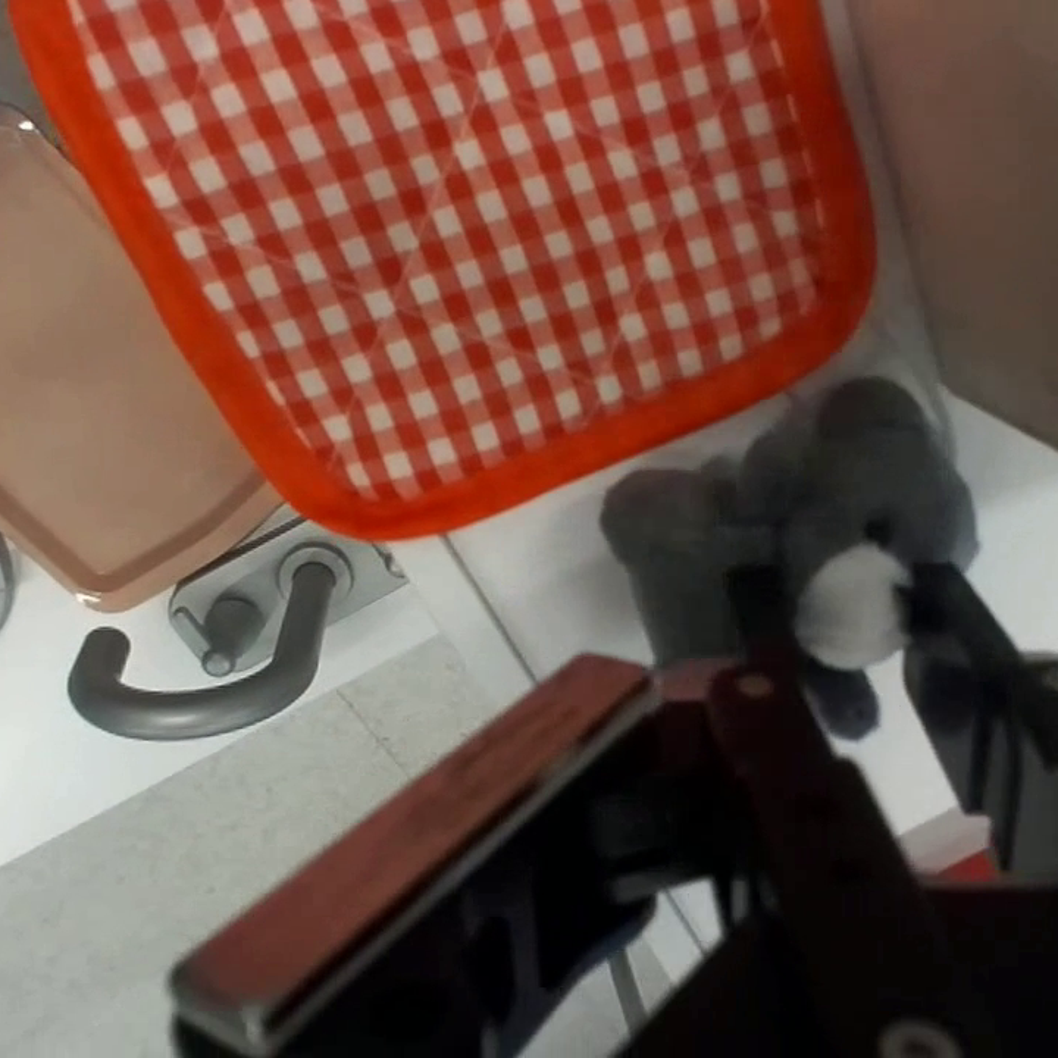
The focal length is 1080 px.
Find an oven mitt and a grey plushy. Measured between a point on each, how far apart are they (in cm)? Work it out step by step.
Oven mitt: pixel (460, 237), depth: about 16.3 cm
Grey plushy: pixel (813, 506), depth: about 16.6 cm
Gap across the image: about 6.7 cm
Depth gap = 16.6 - 16.3 = 0.3 cm
Distance = sqrt(gap across the image^2 + depth gap^2) = sqrt(6.7^2 + 0.3^2) = 6.7 cm
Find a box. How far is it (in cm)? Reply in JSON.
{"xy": [1026, 221], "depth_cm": 14.0}
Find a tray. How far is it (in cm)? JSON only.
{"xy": [21, 353], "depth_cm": 50.7}
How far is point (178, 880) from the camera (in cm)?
115.9
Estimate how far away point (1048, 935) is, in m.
0.09
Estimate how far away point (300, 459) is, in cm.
17.0
